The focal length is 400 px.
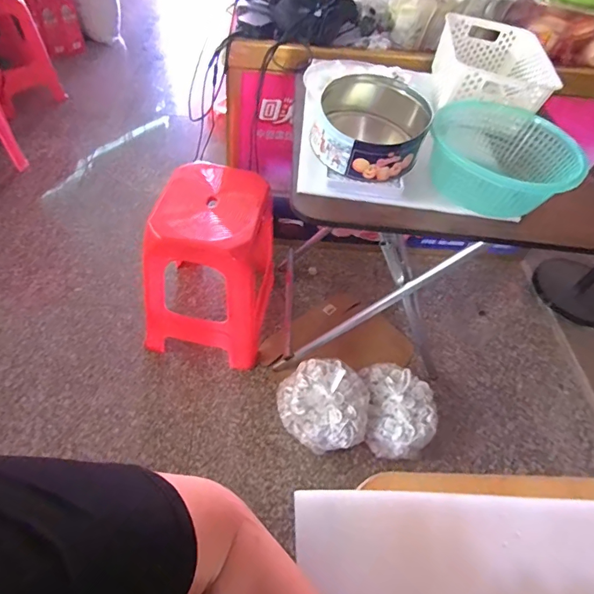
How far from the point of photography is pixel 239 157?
1.171 m

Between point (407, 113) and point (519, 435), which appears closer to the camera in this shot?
point (407, 113)

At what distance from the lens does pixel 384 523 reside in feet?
1.198

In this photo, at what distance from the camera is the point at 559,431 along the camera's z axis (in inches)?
50.05

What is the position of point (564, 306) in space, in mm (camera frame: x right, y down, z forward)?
(986, 34, 1589)

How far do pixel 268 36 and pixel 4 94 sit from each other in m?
1.331

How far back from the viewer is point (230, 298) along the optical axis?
1022 millimetres

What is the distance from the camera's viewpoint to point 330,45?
100.6cm

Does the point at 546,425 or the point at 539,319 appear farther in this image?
the point at 539,319

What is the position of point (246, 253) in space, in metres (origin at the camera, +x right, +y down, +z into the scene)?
(-0.126, -0.106, 0.970)

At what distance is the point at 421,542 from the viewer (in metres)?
0.357

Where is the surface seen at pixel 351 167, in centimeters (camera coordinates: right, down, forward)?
(8.5, -20.7, 65.3)

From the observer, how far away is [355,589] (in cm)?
34.9

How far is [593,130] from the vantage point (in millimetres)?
1329

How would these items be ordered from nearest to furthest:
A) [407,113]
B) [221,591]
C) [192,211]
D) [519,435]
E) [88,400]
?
[221,591] < [407,113] < [192,211] < [88,400] < [519,435]

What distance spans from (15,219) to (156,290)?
0.864 metres

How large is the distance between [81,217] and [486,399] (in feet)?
5.143

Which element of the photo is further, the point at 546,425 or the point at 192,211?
the point at 546,425

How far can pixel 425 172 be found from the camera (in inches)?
27.57

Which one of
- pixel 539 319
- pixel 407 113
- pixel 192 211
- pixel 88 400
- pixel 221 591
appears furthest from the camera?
pixel 539 319

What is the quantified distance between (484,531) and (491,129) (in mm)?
654

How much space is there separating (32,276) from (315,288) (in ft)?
3.216

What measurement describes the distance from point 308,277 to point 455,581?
117.3 cm
